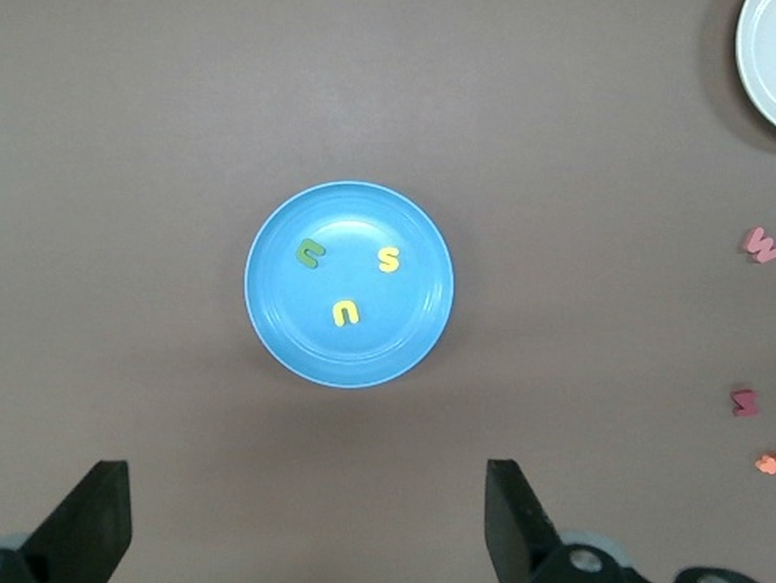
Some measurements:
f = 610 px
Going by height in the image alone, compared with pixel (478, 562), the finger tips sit higher.
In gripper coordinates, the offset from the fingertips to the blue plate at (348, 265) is 1.0 cm right, 0.5 cm up and 42.5 cm forward.
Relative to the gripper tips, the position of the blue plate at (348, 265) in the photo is higher.
